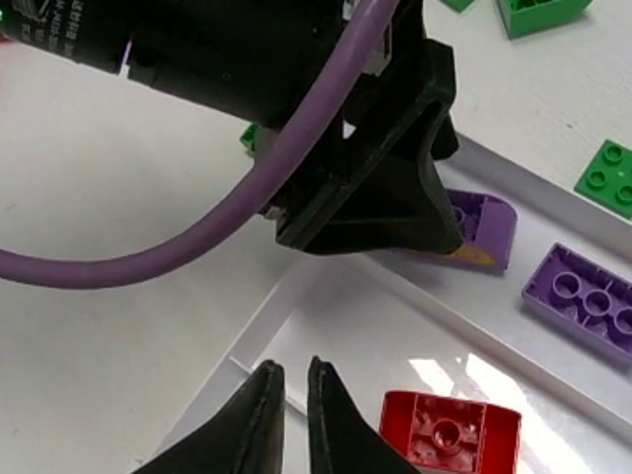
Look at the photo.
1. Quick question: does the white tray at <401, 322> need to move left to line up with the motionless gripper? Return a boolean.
true
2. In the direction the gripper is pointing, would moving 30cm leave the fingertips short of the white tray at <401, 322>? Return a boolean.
false
